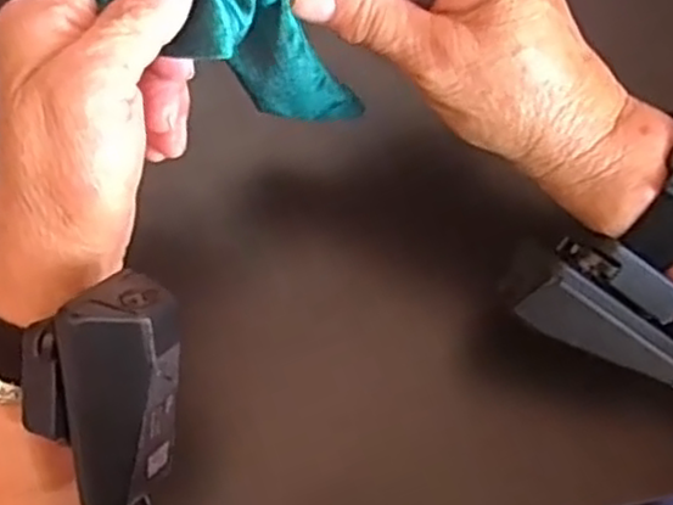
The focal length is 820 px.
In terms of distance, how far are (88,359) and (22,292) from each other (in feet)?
0.119

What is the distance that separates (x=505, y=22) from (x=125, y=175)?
5.52 inches

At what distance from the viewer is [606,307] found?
318 millimetres

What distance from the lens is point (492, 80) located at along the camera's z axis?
0.966 ft

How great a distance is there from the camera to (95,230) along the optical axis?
0.827 feet

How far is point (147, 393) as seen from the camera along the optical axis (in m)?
0.239

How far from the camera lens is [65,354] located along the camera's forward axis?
0.235 metres

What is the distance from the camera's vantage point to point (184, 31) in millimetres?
259

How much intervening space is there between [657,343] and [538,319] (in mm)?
41

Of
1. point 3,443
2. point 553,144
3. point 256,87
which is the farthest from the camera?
point 256,87

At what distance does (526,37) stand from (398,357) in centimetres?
18.0

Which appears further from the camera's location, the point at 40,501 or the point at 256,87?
the point at 256,87

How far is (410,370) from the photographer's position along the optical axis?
16.18 inches

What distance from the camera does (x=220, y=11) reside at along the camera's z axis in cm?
26.8

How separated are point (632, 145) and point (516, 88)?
0.157 ft

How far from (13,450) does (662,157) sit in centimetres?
24.3

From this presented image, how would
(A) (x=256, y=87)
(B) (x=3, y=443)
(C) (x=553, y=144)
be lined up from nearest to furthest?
(B) (x=3, y=443) → (C) (x=553, y=144) → (A) (x=256, y=87)

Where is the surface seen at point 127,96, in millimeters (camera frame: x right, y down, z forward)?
(-65, -48, 243)

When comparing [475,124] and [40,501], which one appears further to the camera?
[475,124]

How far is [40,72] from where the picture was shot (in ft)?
0.773

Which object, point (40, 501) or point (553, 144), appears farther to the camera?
point (553, 144)

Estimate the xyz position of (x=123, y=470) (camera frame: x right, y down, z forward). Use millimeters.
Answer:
(-64, 64, 249)

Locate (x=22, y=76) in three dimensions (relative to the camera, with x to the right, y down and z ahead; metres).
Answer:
(-0.096, -0.054, 0.236)
